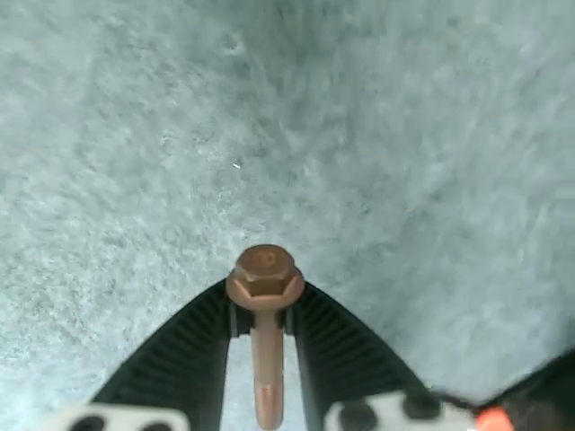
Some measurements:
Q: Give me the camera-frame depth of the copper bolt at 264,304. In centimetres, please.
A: About 11.1 centimetres.
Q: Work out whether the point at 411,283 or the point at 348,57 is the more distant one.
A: The point at 411,283 is deeper.
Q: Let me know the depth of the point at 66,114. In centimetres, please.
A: Somewhere near 20.0 centimetres.
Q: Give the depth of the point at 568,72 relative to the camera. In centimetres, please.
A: 19.0 centimetres, roughly.
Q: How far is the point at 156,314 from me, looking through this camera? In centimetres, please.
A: Roughly 23.8 centimetres.
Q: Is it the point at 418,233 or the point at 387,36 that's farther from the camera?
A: That would be the point at 418,233.
